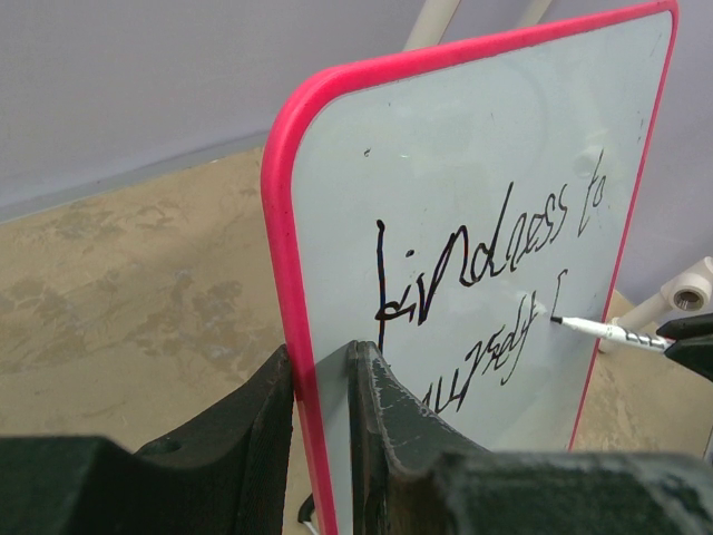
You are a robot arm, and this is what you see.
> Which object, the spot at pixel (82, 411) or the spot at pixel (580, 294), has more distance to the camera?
the spot at pixel (82, 411)
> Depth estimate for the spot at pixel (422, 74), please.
126 millimeters
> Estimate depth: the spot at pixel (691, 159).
665 millimeters
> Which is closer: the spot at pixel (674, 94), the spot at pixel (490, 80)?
the spot at pixel (490, 80)
